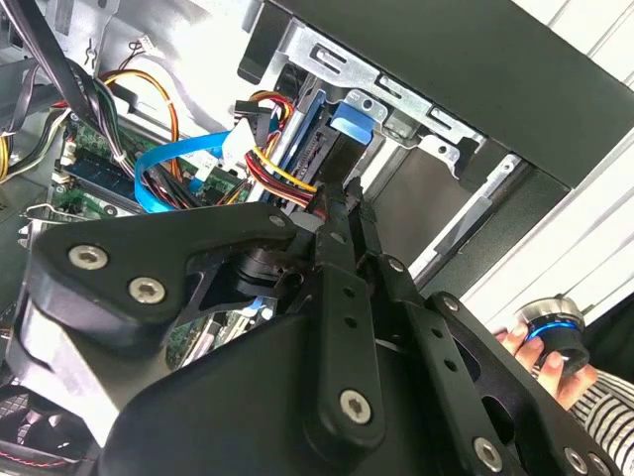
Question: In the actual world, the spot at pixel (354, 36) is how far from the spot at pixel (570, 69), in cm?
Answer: ~7.1 cm.

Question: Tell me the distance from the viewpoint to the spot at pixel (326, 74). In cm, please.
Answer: ~13.5 cm.

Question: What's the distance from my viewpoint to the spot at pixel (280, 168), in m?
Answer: ~0.175 m.

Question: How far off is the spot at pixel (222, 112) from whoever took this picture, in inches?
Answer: ~12.3 in.

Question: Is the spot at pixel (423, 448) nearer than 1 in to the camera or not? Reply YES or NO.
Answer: NO.

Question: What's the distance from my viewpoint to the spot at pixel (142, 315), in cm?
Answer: ~6.4 cm.

